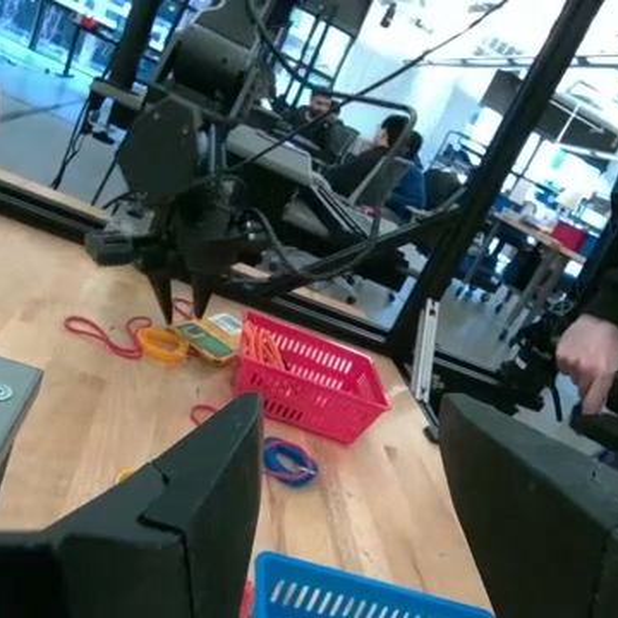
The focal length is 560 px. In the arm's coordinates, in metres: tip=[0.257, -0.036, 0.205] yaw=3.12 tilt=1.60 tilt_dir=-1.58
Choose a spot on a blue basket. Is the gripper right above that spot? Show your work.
Blue basket: pixel (304, 589)
Going straight down, the gripper lands: below the image
Error right in the image ≈ 0.064 m
Error up in the image ≈ 0.140 m
Image right, in the arm's axes = (cos(yaw), sin(yaw)) = (cos(3.12), sin(3.12)) = (-1.000, 0.022)
Image up, in the arm's axes = (-sin(yaw), cos(yaw)) = (-0.022, -1.000)
Move = error right * image right + error up * image up = 0.064 * (-1.000, 0.022) + 0.140 * (-0.022, -1.000) = (-0.067, -0.139) m
New position = tip + move = (0.257, -0.036) + (-0.067, -0.139) = (0.190, -0.175) m
Length of the move = sqrt((-0.067)^2 + (-0.139)^2) = 0.154 m
Lined up (within 0.02 m)? 0.154 >= 0.02, so no
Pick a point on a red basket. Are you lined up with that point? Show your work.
Red basket: pixel (323, 395)
Going straight down, the gripper lands: below the image
Error right in the image ≈ 0.077 m
Error up in the image ≈ 0.364 m
Image right, in the arm's axes = (cos(yaw), sin(yaw)) = (cos(3.12), sin(3.12)) = (-1.000, 0.022)
Image up, in the arm's axes = (-sin(yaw), cos(yaw)) = (-0.022, -1.000)
Move = error right * image right + error up * image up = 0.077 * (-1.000, 0.022) + 0.364 * (-0.022, -1.000) = (-0.085, -0.362) m
New position = tip + move = (0.257, -0.036) + (-0.085, -0.362) = (0.172, -0.398) m
Length of the move = sqrt((-0.085)^2 + (-0.362)^2) = 0.372 m
Lined up (within 0.02 m)? 0.372 >= 0.02, so no
